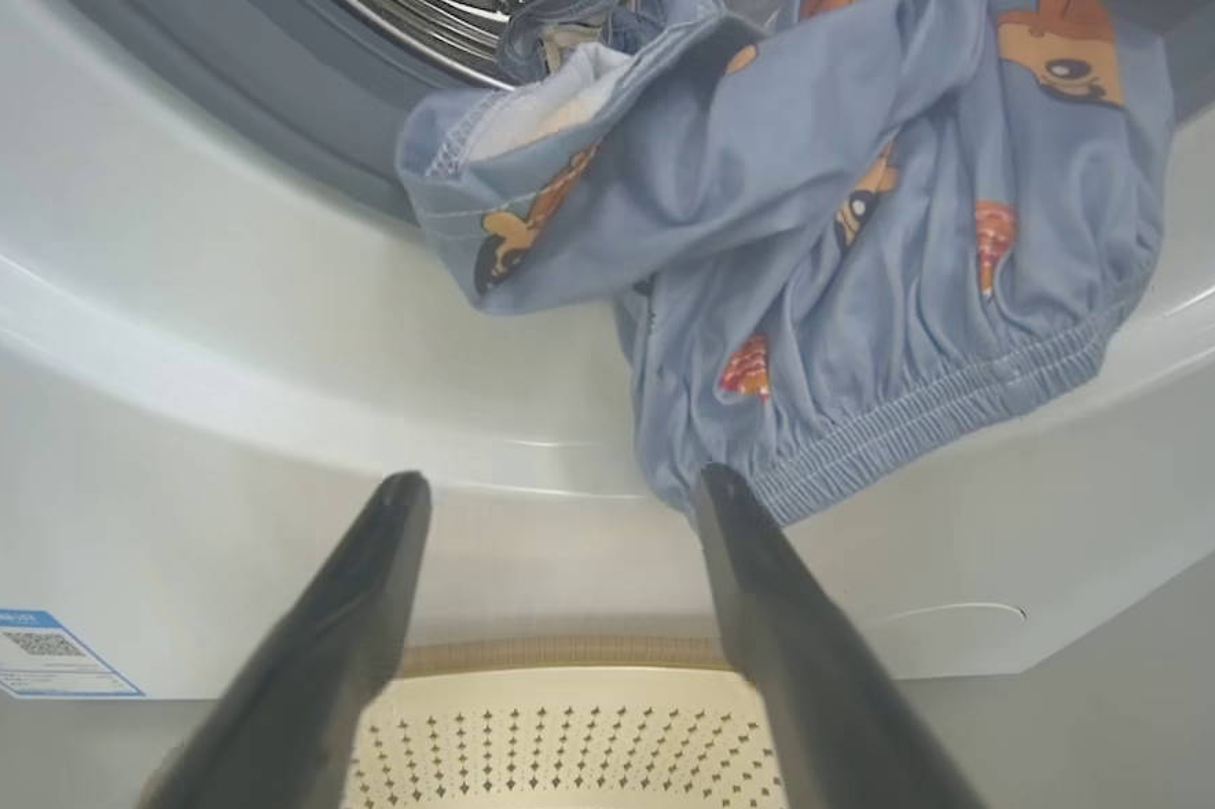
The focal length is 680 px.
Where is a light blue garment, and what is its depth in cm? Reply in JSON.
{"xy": [833, 162], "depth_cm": 13.7}
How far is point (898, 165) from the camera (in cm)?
15.3
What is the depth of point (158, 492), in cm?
20.6
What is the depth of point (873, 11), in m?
0.134
